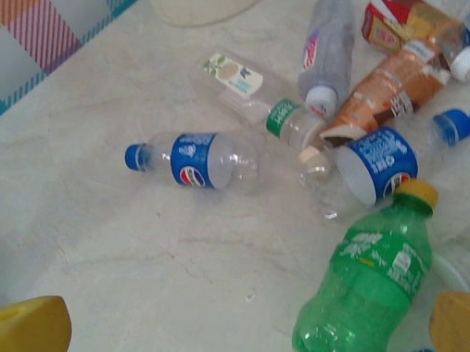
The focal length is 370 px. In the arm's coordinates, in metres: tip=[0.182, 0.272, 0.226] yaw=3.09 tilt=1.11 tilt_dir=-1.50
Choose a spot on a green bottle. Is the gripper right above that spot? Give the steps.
Green bottle: at (373, 292)
Spot straight below the gripper: below the picture
Offset right in the picture ≈ 0.046 m
Offset up in the picture ≈ 0.053 m
Picture right, in the arm's axes = (cos(yaw), sin(yaw)) = (cos(3.09), sin(3.09)) = (-0.999, 0.052)
Picture up, in the arm's axes = (-sin(yaw), cos(yaw)) = (-0.052, -0.999)
Move = offset right * picture right + offset up * picture up = 0.046 * (-0.999, 0.052) + 0.053 * (-0.052, -0.999) = (-0.049, -0.051) m
New position = tip + move = (0.182, 0.272) + (-0.049, -0.051) = (0.133, 0.221) m
Length of the move = sqrt((-0.049)^2 + (-0.051)^2) = 0.071 m
Lined up (within 0.02 m)? 0.071 >= 0.02, so no
